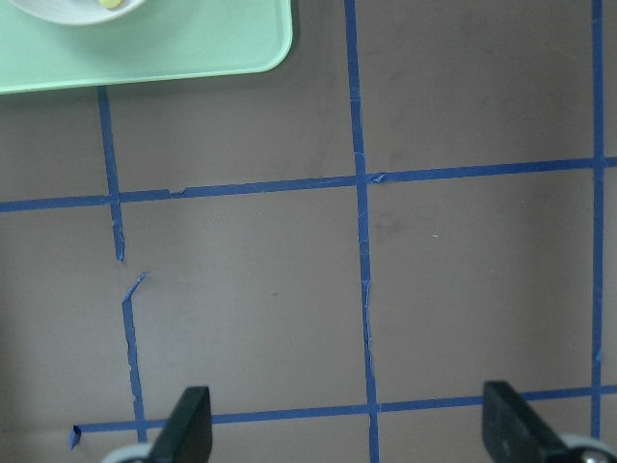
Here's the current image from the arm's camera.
What's the camera depth reading for the spot at pixel x=530, y=274 (inches)?

17.9 inches

how far away is the spot at pixel x=279, y=132 from the camera in this shot
Use inches.

17.1 inches

Estimate the distance from the camera to the spot at pixel x=21, y=42. Use inches.

16.5 inches

Report the point-to-point distance between the spot at pixel x=172, y=253 and the spot at pixel x=4, y=197. Use inches.

6.8 inches

Distance of the spot at pixel x=208, y=261 relative to the spot at pixel x=279, y=132 (inches)?

5.7 inches

How far does the camera sit from the spot at pixel x=4, y=197 (inches)?

17.3 inches

From where this photo was taken, how far away is the spot at pixel x=208, y=261 (inches)?

17.7 inches

Guess how far the spot at pixel x=172, y=253 is from the lens. Use inches.

17.6 inches

